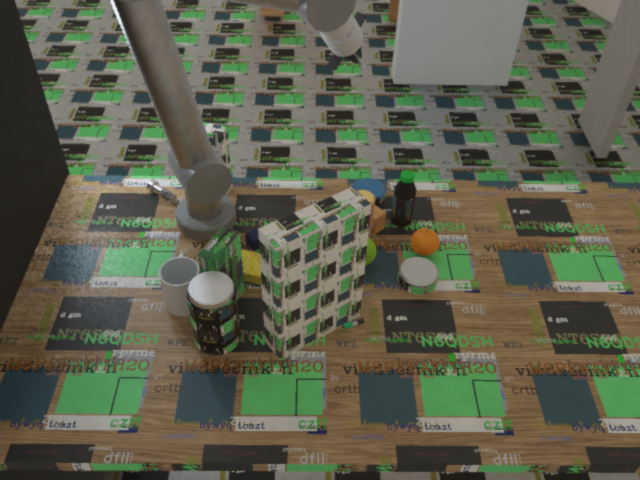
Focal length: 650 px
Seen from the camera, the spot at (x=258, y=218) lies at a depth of 1.5 m.
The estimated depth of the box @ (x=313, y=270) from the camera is 1.1 m.
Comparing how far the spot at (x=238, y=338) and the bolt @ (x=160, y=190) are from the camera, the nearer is the spot at (x=238, y=338).
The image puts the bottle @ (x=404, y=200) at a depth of 1.5 m.
